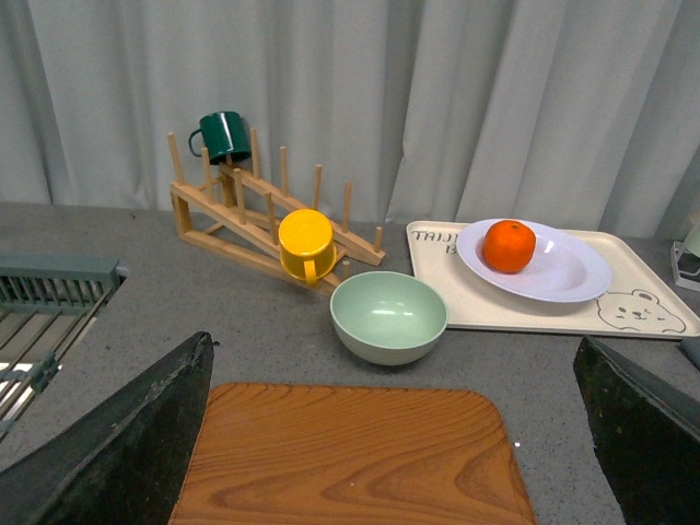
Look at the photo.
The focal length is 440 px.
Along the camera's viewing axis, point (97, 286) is 62.7 cm out.
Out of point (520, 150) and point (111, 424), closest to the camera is point (111, 424).
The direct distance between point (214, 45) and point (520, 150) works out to 50.3 cm.
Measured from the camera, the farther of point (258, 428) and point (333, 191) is point (333, 191).
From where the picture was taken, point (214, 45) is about 65.2 cm away.
